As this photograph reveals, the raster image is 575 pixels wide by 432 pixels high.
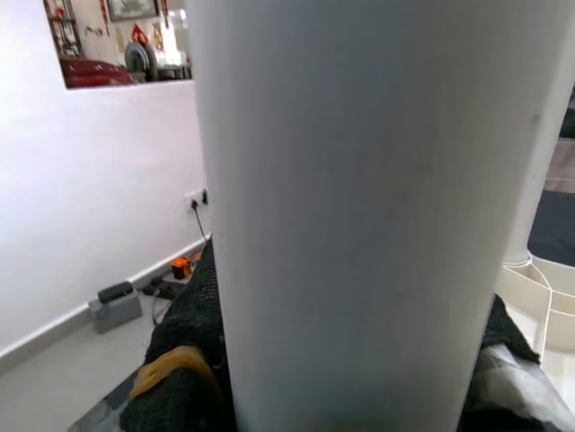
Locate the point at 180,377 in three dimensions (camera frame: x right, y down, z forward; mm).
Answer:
(-18, 28, 61)

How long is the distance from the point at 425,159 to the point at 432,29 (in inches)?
0.69

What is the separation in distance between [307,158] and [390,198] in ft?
0.044

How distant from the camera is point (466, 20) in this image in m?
0.047

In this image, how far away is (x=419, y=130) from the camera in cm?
5.2

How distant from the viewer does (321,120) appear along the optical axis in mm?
53

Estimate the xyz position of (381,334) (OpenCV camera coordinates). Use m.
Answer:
(0.014, 0.019, 0.056)

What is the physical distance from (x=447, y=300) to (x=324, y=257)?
0.065ft

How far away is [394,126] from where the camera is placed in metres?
0.052

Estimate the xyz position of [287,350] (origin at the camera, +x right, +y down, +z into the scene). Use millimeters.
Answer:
(0, 22, 57)

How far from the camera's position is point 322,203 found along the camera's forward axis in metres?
0.053

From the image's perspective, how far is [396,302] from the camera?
5.5 centimetres

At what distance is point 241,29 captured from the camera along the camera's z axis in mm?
51

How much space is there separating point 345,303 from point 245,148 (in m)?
0.028

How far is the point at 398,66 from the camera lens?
50 mm

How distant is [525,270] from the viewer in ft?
1.263
